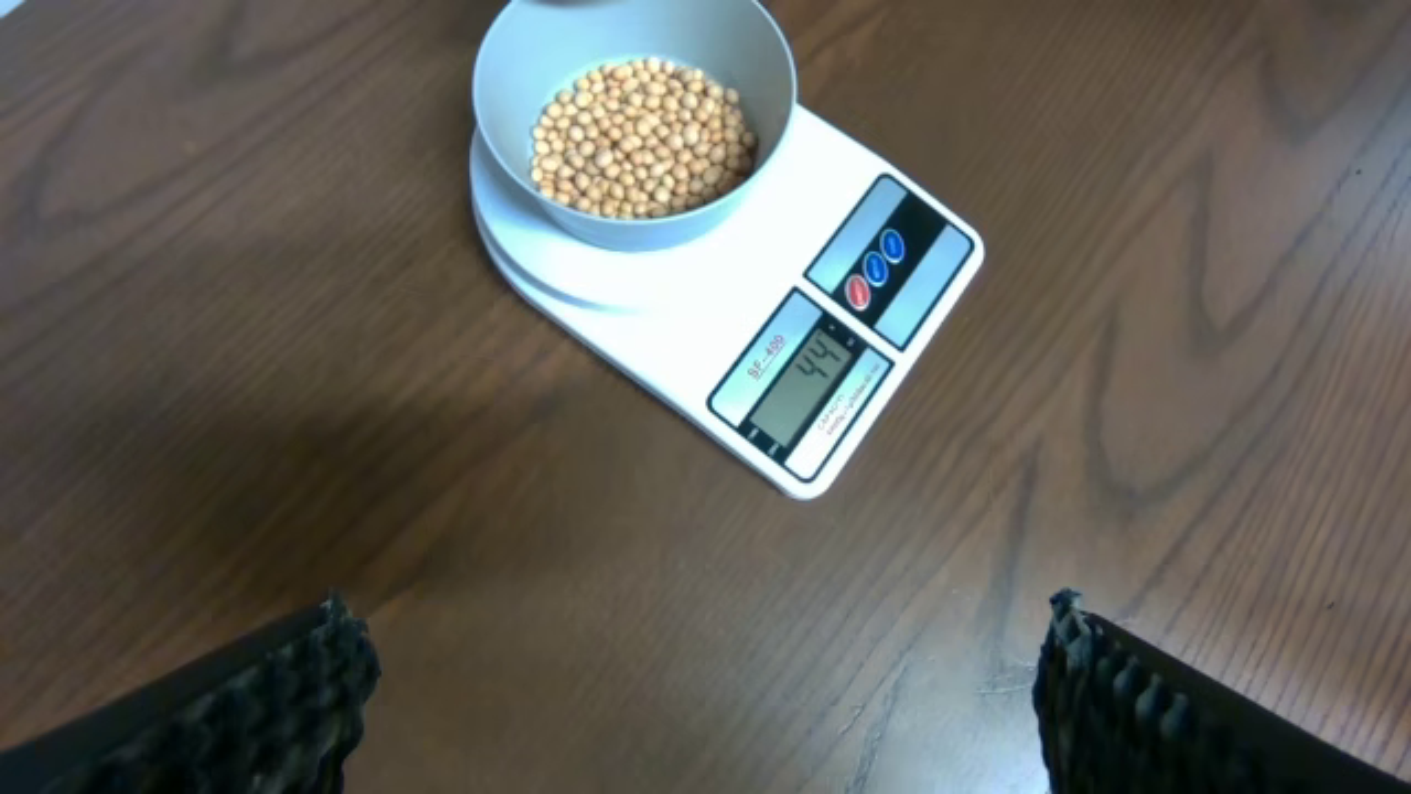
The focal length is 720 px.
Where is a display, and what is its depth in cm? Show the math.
Pixel: (821, 362)
Opposite edges: (768, 432), (837, 341)
Span in pixels = sqrt((837 - 768)^2 + (432 - 341)^2) = 114 px
True span ≈ 5.1 cm
Depth = focal length * true span / span in pixels = 720 * 5.1 / 114 = 32.2 cm
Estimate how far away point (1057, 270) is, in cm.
34.8
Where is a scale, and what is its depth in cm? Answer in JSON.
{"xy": [766, 323], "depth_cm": 30.8}
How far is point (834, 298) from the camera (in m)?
0.315
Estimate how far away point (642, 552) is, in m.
0.300
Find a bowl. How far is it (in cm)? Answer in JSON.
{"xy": [556, 36], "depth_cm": 29.3}
